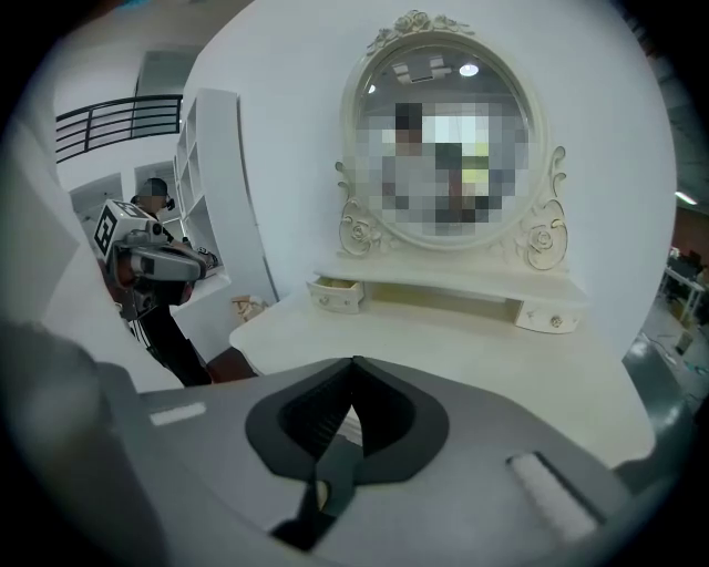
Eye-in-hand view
Query: which one closer to camera, point (x=290, y=205) or point (x=342, y=210)?
Result: point (x=342, y=210)
Query: Give me the direct distance from point (x=480, y=163) to point (x=474, y=194). Report lengths in mm. Roughly is fine.
Result: 83
Query: Point (x=256, y=150) or point (x=400, y=272): which one is farther away from the camera?
Result: point (x=256, y=150)
Query: Straight-line distance, point (x=485, y=212) to point (x=400, y=272)? Report lengths in mm. Roughly is fine.
Result: 279
Query: From the camera, how far is point (x=485, y=212)? Report lengths in mm. Roughly is fine.
Result: 347
